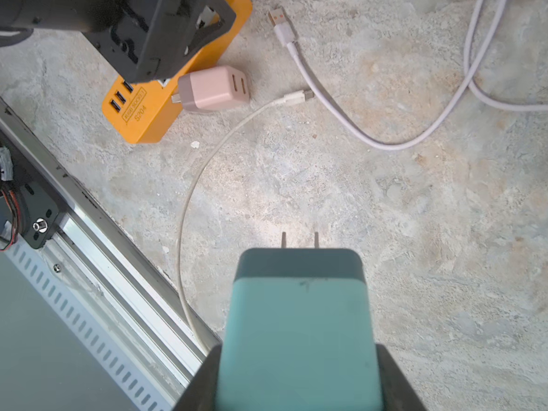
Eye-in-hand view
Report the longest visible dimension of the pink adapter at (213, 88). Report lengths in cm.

~6.2 cm

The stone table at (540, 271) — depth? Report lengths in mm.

~242 mm

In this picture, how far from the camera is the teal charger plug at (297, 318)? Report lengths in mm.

~81 mm

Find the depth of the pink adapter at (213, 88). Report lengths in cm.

~25.3 cm

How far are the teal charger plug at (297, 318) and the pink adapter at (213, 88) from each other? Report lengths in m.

~0.211 m

